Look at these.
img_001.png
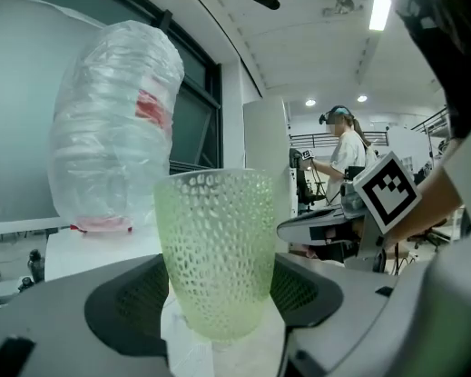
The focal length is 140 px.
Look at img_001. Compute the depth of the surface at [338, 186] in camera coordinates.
903 millimeters
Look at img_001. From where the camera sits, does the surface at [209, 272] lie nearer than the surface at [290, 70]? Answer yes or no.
yes
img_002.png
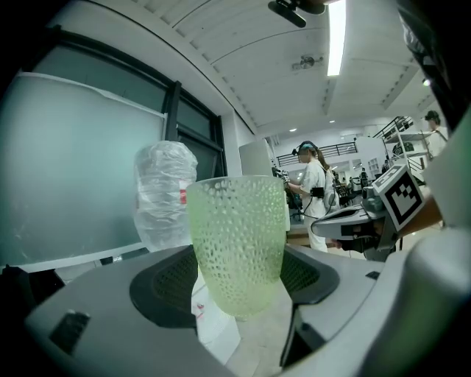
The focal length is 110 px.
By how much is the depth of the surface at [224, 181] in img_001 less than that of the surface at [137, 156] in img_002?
269 millimeters
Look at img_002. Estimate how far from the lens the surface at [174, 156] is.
380 millimeters
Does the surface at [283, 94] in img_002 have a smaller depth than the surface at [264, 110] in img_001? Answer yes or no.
no
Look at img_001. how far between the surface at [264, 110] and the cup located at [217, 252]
1492 millimeters
